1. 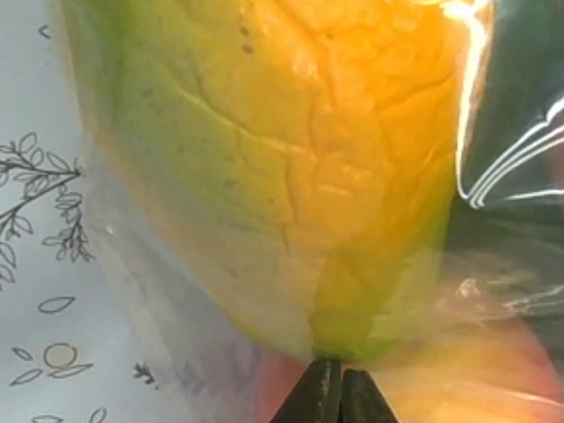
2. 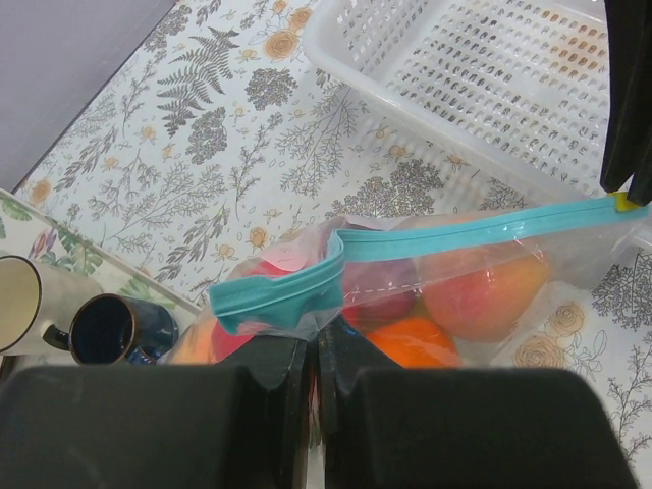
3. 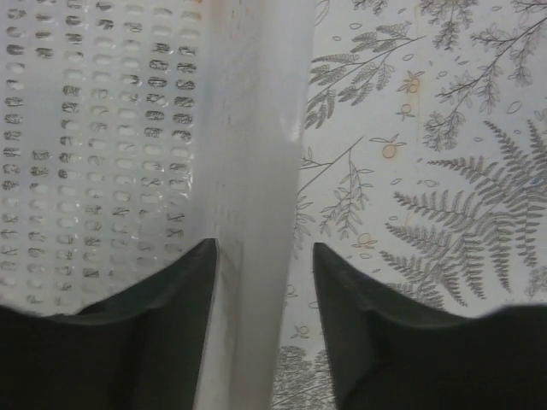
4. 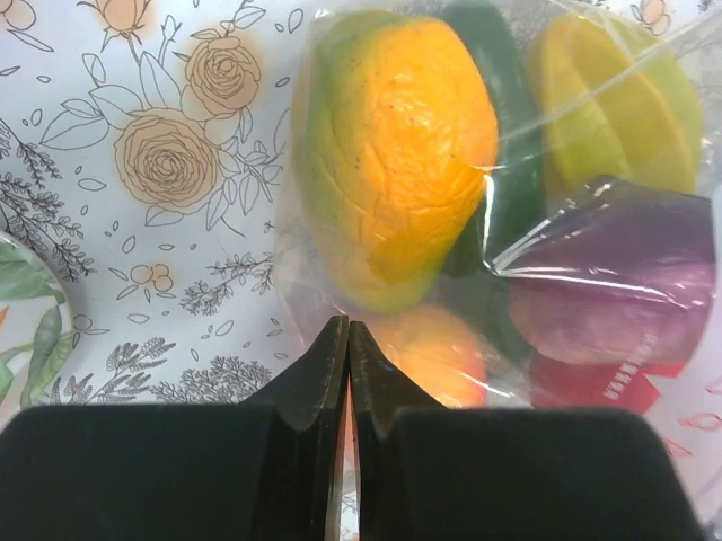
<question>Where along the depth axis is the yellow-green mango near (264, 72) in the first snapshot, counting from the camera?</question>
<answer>114 millimetres</answer>
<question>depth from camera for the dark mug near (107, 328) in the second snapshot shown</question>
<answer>356 millimetres</answer>
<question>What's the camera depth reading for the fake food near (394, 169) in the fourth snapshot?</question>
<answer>121 millimetres</answer>
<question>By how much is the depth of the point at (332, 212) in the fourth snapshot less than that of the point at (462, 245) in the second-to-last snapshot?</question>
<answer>77 millimetres</answer>
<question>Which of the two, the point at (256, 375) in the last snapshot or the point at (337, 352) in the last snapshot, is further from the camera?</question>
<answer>The point at (256, 375) in the last snapshot</answer>
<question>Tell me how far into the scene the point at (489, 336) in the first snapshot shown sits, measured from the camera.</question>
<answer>148 millimetres</answer>
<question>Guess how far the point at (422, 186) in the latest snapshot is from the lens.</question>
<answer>124 millimetres</answer>
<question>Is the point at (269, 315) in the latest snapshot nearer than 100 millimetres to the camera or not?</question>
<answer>No</answer>
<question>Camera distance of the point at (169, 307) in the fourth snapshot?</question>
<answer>203 millimetres</answer>
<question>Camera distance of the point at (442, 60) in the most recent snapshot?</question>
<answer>114 millimetres</answer>
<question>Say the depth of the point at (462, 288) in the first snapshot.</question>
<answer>145 millimetres</answer>
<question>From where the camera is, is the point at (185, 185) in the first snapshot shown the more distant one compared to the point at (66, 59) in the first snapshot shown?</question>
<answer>No</answer>
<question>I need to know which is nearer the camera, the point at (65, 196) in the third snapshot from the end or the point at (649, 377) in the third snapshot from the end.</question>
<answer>The point at (649, 377) in the third snapshot from the end</answer>
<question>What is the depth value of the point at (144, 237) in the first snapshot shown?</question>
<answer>178 millimetres</answer>
